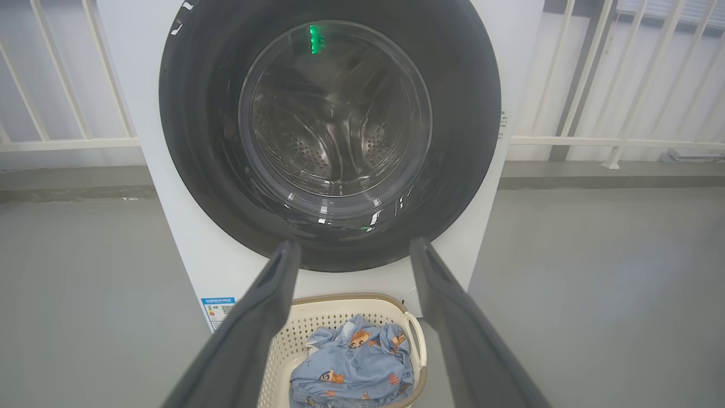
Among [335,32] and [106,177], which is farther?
[106,177]

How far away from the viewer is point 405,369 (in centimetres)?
46.2

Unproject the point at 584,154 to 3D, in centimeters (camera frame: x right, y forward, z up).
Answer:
(122.1, 150.9, 24.5)

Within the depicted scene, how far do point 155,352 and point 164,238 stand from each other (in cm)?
45.4

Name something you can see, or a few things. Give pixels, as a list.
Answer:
- glass [334, 114]

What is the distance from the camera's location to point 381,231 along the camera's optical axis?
0.48 metres

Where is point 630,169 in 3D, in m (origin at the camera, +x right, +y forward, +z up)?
(1.354, 1.369, 0.152)

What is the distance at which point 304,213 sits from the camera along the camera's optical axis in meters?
0.48

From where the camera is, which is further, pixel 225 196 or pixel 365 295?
pixel 365 295

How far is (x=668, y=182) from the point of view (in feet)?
4.35

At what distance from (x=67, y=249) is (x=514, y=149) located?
1896 mm

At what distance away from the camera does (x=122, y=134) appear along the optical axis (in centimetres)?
111.2

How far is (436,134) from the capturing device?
1.410ft

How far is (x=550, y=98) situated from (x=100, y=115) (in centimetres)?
193.8

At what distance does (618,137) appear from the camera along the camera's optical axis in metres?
1.30

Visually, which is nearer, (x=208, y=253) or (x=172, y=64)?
(x=172, y=64)

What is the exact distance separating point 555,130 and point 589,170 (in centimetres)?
27.7

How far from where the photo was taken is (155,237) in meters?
0.93
